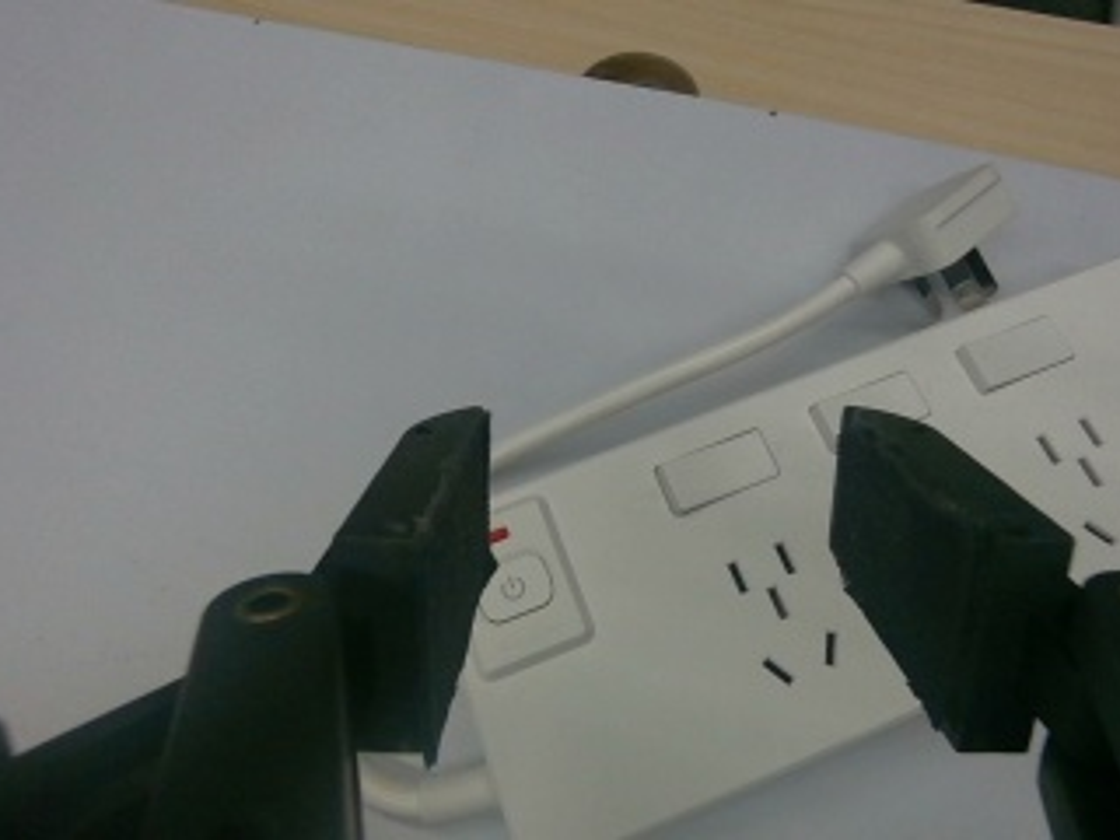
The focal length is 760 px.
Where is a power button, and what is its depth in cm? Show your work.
Position in the image: (519, 589)
Edge pixels: (503, 565), (528, 615)
Size in pixels = √((528 − 503)² + (615 − 565)²) = 56 px
True size ≈ 1.3 cm
Distance from the camera = focal length × true size / size in pixels = 760 × 1.3 / 56 = 17.6 cm
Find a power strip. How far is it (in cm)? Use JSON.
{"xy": [680, 670], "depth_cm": 17.7}
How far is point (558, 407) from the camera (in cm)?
22.9
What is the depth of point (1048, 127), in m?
0.281
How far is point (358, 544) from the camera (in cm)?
7.1
